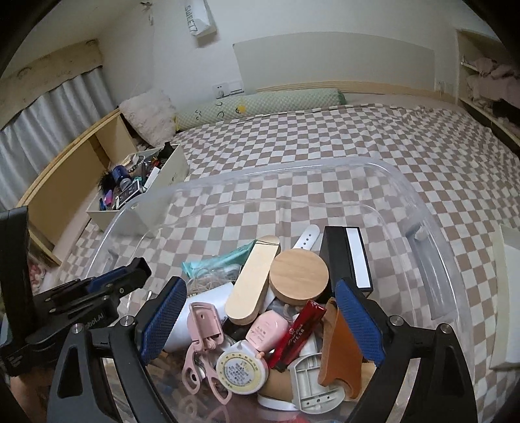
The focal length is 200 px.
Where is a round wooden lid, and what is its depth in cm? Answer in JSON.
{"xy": [299, 273], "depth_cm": 20.7}
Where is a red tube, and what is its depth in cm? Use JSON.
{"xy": [297, 332], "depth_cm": 16.2}
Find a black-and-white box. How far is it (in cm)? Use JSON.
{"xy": [353, 259], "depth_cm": 21.0}
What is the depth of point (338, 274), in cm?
20.0
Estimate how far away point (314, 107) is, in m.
0.800
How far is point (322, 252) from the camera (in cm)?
24.2
